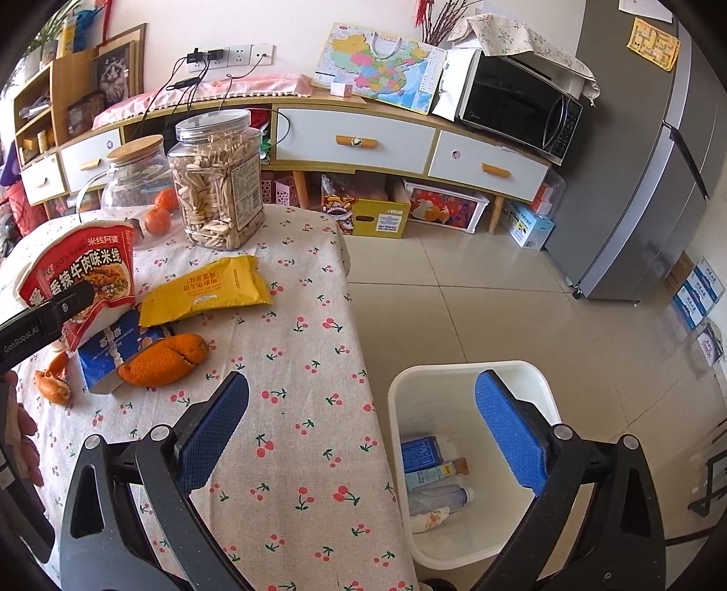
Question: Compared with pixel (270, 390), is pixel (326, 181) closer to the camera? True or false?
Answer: False

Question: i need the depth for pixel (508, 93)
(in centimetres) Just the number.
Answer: 58.3

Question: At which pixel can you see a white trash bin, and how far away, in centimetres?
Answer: (455, 378), 30.8 centimeters

